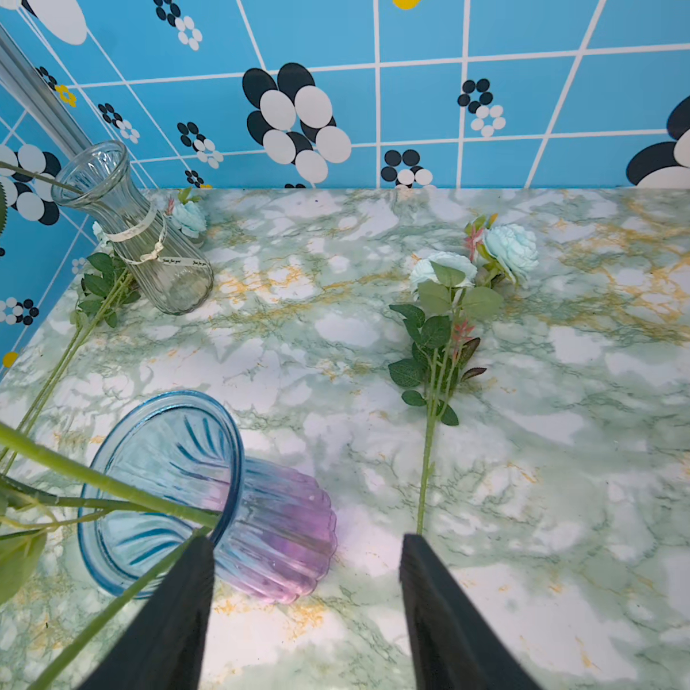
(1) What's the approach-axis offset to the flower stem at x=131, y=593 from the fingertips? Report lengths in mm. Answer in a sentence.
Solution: To be level with the flower stem at x=131, y=593, the gripper must still advance 49 millimeters.
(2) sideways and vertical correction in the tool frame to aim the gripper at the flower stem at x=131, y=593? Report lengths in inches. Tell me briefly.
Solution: You'd move 3.1 inches left and 3.7 inches down.
